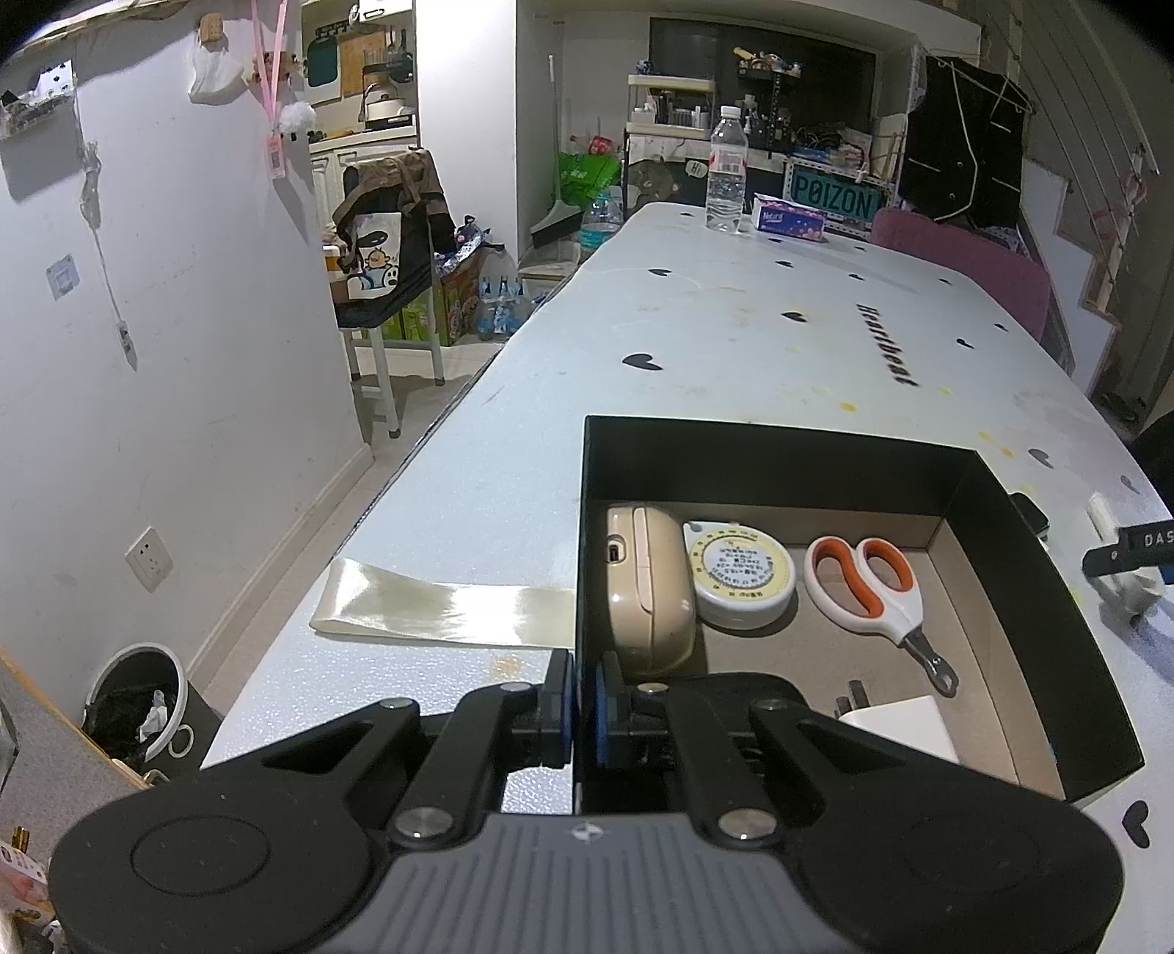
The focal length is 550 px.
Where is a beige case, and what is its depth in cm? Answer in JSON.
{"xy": [650, 584], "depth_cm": 18.9}
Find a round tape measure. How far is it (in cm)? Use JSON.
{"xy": [743, 574], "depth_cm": 22.5}
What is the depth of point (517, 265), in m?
2.011
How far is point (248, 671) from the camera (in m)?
0.981
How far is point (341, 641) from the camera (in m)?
0.215
